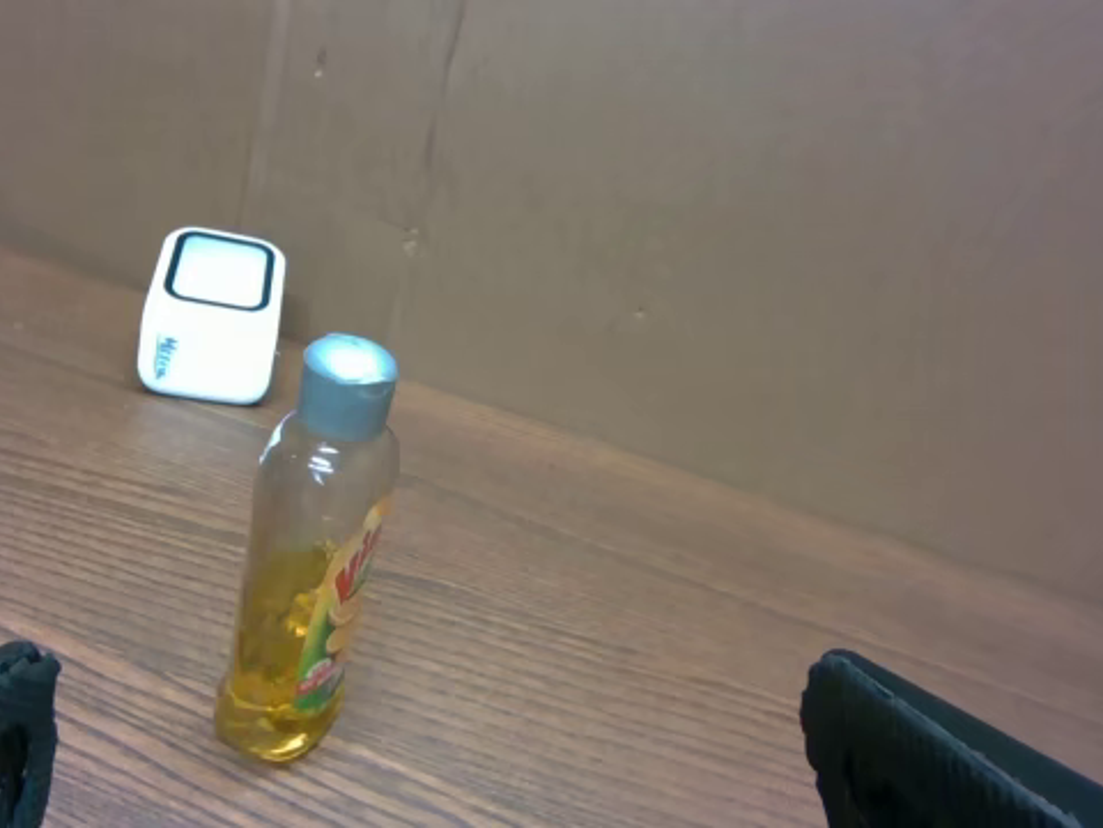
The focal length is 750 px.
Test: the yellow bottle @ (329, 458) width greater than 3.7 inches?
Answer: Nope.
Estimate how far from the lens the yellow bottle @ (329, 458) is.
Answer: 9.5 inches.
